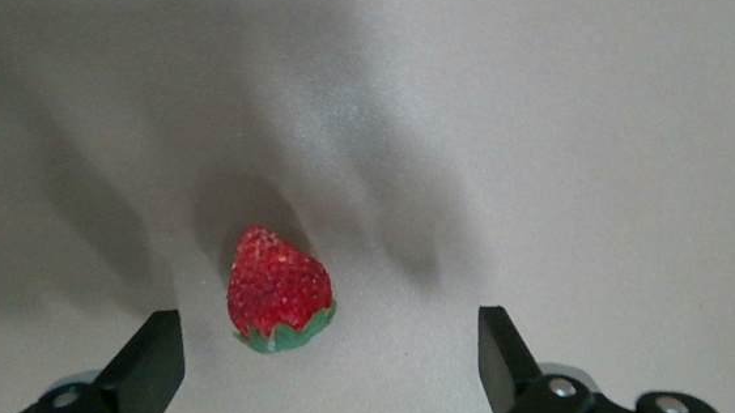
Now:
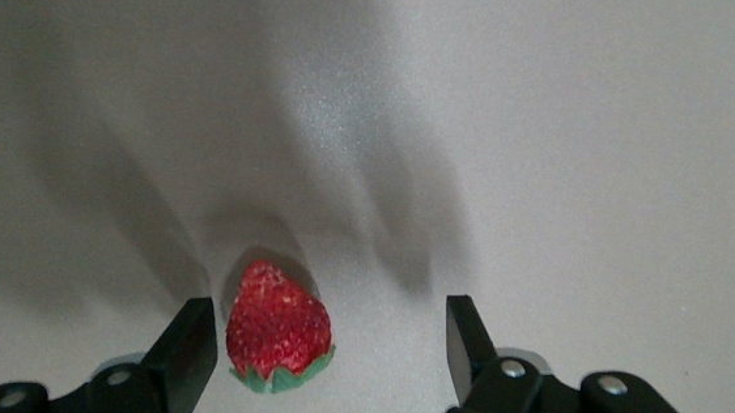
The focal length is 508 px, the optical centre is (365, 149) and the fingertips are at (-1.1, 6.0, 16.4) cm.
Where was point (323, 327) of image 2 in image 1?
[322, 282]
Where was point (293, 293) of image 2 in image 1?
[288, 252]
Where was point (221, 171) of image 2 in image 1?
[205, 145]
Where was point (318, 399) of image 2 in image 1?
[328, 360]
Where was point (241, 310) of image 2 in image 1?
[238, 274]
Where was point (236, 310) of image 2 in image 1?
[234, 275]
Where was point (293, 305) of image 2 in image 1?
[289, 263]
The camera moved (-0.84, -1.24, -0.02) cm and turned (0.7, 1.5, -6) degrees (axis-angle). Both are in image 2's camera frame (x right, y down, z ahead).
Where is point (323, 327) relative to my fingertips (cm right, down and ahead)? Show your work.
Match in image 1: (322, 282)
Lens distortion: small
Without the rotation = (322, 282) rotated by (-0.7, -1.5, 6) degrees = (294, 283)
Parallax in y = 283 - 327 = -44 px
Pixels from centre = 283 - 149 = 134 px
Depth = (focal length * move down - pixels from centre * move ahead) / parallax = (508 * (-1.24) - 134 * (-0.02)) / (-44) = (-629.92 - (-2.68)) / (-44) = -627.24 / (-44) = 14.3 cm
Right of the camera = (x - centre x) * depth / focal length = (323 - 365) * 14.3 / 508 = -1.2 cm
Down from the camera = (y - centre y) * depth / focal length = (327 - 149) * 14.3 / 508 = 5.0 cm
Offset = (right, down, depth) - fingertips = (-1.2, 5.0, 14.3) - (-1.1, 6.0, 16.4) = (-0.1, -1.0, -2.1) cm
Between the fingers? maybe
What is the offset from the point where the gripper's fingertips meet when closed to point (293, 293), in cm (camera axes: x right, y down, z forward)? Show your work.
Match in image 1: (288, 252)
Lens distortion: small
Without the rotation = (288, 252) rotated by (-0.7, -1.5, 6) degrees = (263, 250)
Parallax in y = 250 - 293 = -43 px
Pixels from centre = 250 - 149 = 101 px
Depth = (focal length * move down - pixels from centre * move ahead) / parallax = (508 * (-1.24) - 101 * (-0.02)) / (-43) = (-629.92 - (-2.02)) / (-43) = -627.9 / (-43) = 14.6 cm
Right of the camera = (x - centre x) * depth / focal length = (293 - 365) * 14.6 / 508 = -2.1 cm
Down from the camera = (y - centre y) * depth / focal length = (293 - 149) * 14.6 / 508 = 4.1 cm
Offset = (right, down, depth) - fingertips = (-2.1, 4.1, 14.6) - (-1.1, 6.0, 16.4) = (-1.0, -1.9, -1.8) cm
Between the fingers? no
